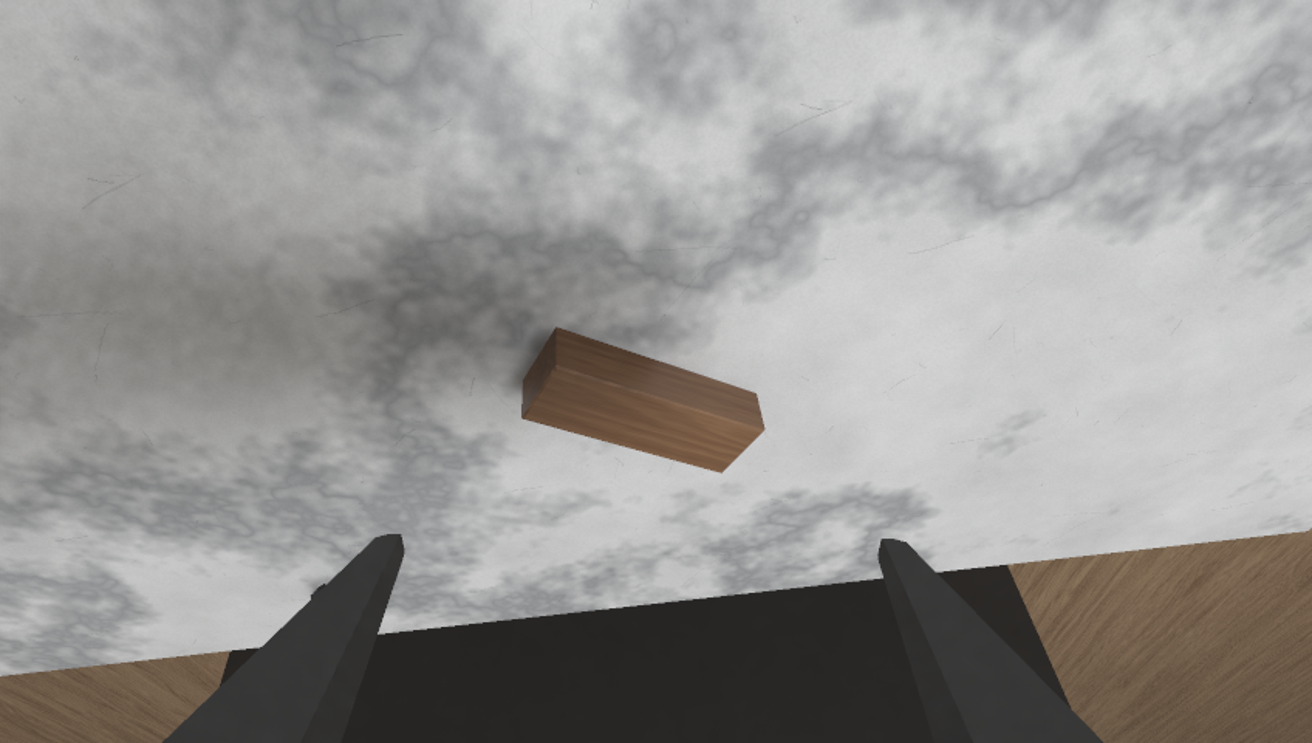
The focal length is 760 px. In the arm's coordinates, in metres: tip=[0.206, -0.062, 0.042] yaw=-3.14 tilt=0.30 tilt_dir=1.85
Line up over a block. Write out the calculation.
Block: pixel (639, 403)
Going straight down, the gripper lands at: (616, 234)
Gap right in the picture ≈ 0.005 m
Gap up in the picture ≈ -0.052 m
Picture right, in the arm's axes = (cos(yaw), sin(yaw)) = (cos(-3.14), sin(-3.14)) = (-1.000, -0.002)
Picture up, in the arm's axes = (-sin(yaw), cos(yaw)) = (0.002, -1.000)
Move = gap right * picture right + gap up * picture up = 0.005 * (-1.000, -0.002) + (-0.052) * (0.002, -1.000) = (-0.005, 0.052) m
Goal = tip + move = (0.206, -0.062) + (-0.005, 0.052) = (0.201, -0.010) m
Distance to move = sqrt((-0.005)^2 + 0.052^2) = 0.052 m
Lined up already (within 0.02 m)? 0.052 >= 0.02, so no
